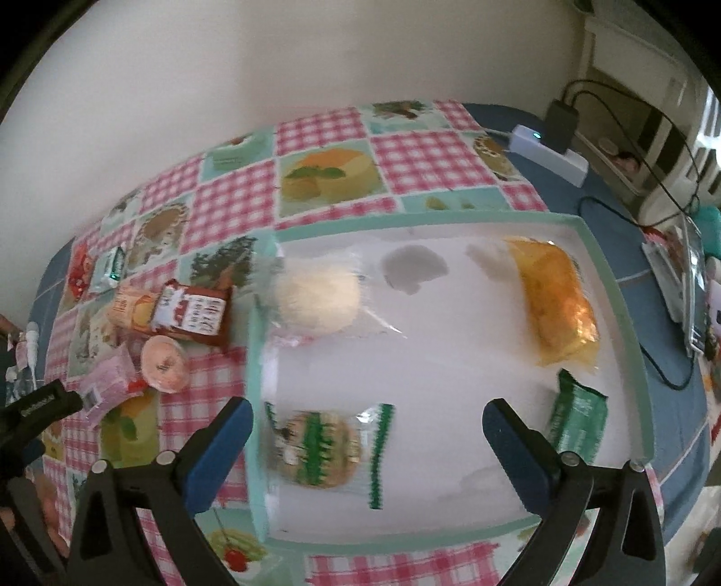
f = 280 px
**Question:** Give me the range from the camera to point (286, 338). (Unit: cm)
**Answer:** That's 17.5 cm.

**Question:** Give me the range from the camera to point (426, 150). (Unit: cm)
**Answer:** That's 28.6 cm.

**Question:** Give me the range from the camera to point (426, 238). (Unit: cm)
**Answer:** That's 22.3 cm.

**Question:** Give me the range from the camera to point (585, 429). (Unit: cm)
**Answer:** That's 12.5 cm.

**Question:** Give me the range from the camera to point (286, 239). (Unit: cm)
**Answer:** That's 21.2 cm.

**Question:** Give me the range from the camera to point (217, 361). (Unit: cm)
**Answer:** That's 19.9 cm.

